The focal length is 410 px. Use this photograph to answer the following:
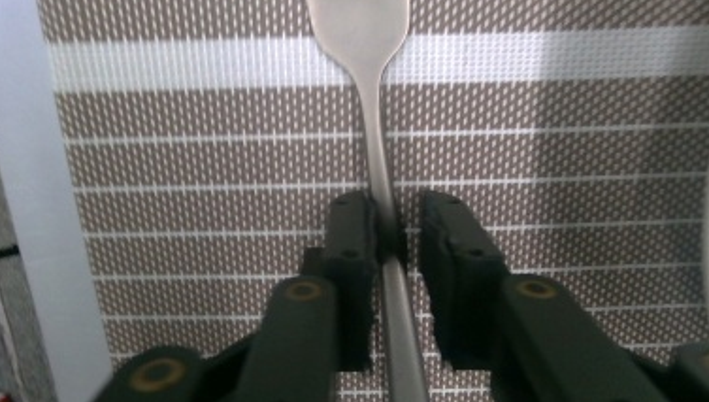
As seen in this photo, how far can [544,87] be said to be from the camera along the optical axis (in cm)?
9.9

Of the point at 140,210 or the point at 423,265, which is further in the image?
the point at 140,210

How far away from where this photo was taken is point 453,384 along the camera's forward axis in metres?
0.120

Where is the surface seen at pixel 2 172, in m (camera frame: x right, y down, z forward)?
(-0.091, -0.007, 0.106)

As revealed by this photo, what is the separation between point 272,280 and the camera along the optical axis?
11.4 cm

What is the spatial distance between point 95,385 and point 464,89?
0.137 m

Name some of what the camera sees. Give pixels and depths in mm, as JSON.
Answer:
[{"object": "silver metal fork", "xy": [374, 110], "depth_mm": 99}, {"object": "brown-and-white striped placemat", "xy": [193, 163], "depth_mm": 105}]

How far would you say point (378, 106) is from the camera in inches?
3.90

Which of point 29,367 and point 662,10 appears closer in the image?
point 662,10

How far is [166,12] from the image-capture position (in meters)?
0.094

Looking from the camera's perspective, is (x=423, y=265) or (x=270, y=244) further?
(x=270, y=244)

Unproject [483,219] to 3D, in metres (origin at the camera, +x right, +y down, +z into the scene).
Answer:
(0.035, 0.005, 0.109)

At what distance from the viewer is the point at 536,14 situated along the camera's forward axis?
3.73 inches

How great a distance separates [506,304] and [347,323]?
2.6cm

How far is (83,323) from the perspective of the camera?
118 mm

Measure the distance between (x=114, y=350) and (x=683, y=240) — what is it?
0.540 feet

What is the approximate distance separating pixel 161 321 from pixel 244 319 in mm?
24

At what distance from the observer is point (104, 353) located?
0.397 feet
